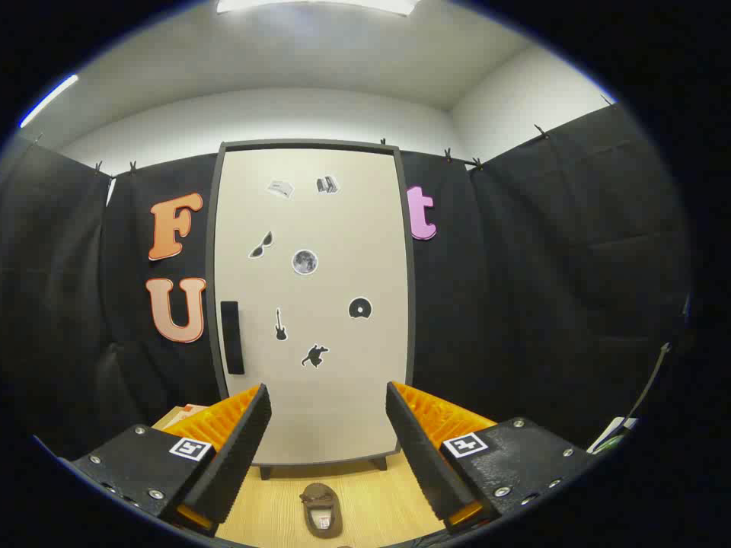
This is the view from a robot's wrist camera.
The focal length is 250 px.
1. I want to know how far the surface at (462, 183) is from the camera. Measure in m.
Maybe 1.161m.
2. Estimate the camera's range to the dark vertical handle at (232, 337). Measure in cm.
Roughly 33.1cm from the viewpoint.
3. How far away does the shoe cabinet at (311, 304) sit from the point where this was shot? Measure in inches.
Looks like 15.4in.
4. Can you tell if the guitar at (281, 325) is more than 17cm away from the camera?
Yes.
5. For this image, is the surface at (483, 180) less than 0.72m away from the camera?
No.
